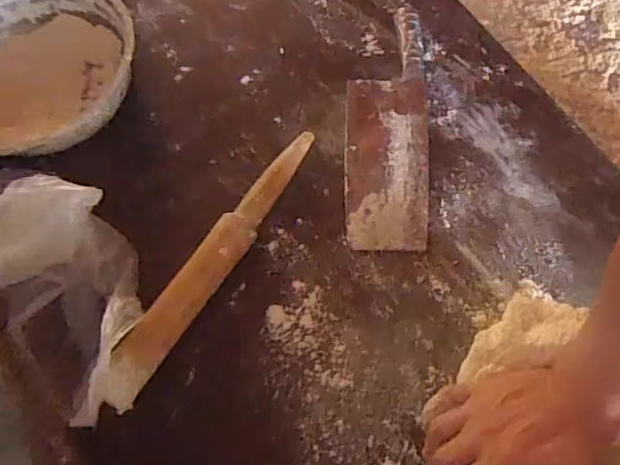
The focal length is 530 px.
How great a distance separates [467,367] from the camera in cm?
44.8

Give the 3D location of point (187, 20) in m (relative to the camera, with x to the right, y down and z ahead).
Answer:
(-0.149, -0.263, 0.671)

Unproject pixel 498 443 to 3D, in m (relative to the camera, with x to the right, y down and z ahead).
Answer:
(0.139, 0.154, 0.388)

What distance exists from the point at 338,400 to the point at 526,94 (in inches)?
15.51

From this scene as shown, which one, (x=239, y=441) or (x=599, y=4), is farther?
(x=599, y=4)

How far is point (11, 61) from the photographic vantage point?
25.69 inches

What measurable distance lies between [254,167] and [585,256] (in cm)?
35.6

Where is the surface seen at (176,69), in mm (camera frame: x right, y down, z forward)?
(-153, -193, 642)

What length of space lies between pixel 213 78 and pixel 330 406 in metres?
0.39

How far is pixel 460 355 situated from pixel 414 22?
384 millimetres

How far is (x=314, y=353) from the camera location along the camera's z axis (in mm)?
502

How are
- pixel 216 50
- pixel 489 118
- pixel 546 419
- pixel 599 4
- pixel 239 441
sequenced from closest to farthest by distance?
1. pixel 546 419
2. pixel 239 441
3. pixel 489 118
4. pixel 216 50
5. pixel 599 4

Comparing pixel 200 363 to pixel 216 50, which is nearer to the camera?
pixel 200 363

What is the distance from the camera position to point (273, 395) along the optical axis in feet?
1.62

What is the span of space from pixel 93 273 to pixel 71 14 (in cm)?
32.3

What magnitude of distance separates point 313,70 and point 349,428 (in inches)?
15.56

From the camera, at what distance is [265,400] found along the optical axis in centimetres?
49.6

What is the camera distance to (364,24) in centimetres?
64.9

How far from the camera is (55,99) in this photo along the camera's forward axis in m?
0.64

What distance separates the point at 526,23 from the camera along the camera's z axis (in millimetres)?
845

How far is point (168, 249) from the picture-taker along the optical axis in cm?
54.9

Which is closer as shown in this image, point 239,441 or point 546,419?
point 546,419

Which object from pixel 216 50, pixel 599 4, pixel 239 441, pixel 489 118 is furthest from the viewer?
pixel 599 4
